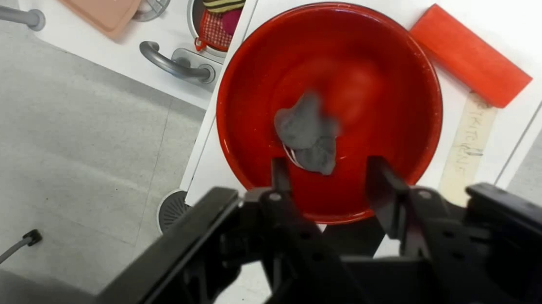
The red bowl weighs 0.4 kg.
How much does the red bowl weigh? 0.4 kg
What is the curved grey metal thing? It looks like a handle.
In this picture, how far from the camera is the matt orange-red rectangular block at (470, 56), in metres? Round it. ~0.27 metres
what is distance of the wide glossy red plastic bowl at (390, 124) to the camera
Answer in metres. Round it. ~0.28 metres
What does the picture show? A black gripper is above a white surface holding a round container with a grey object inside, with a grey floor to the left.
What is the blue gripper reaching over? The gripper is black, not blue, and it is reaching over a red bowl.
